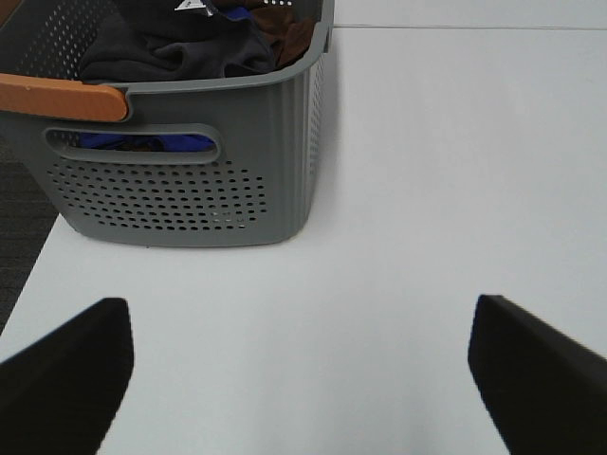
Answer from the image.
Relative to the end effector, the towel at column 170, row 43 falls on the left.
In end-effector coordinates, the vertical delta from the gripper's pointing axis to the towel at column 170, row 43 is 0.060m up.
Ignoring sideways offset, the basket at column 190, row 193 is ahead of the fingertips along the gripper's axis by 0.249m.
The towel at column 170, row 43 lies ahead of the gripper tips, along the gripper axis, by 0.356m.
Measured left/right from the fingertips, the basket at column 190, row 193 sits 0.085m to the left.
